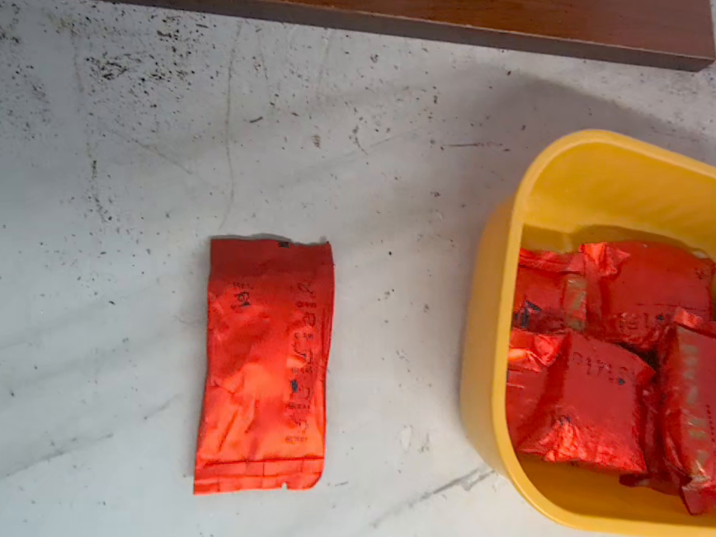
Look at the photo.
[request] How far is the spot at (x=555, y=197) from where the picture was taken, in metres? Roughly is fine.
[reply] 0.29m from the camera.
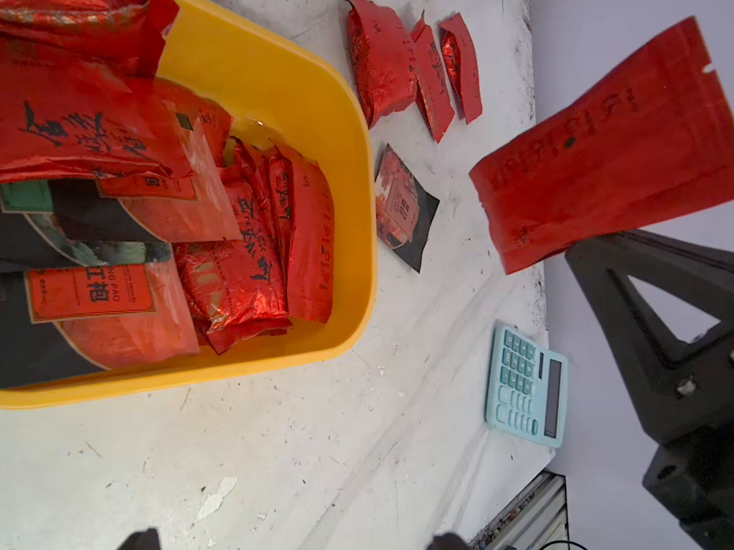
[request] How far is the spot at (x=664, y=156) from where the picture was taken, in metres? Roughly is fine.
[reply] 0.17m from the camera.
